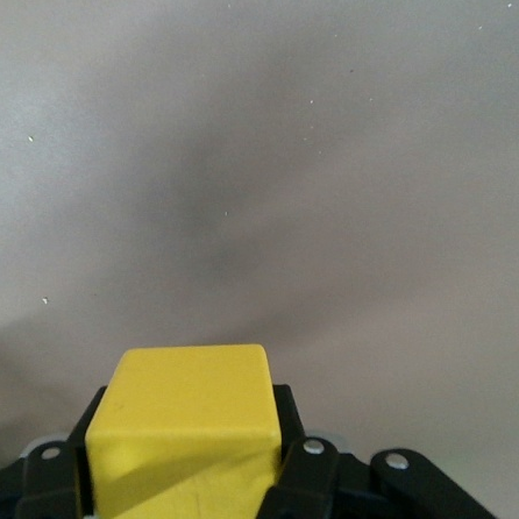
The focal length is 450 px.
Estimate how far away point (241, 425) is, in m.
0.120
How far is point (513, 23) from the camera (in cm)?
24.8
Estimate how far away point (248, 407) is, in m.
0.128
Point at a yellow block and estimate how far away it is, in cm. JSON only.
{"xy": [183, 434], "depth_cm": 12.0}
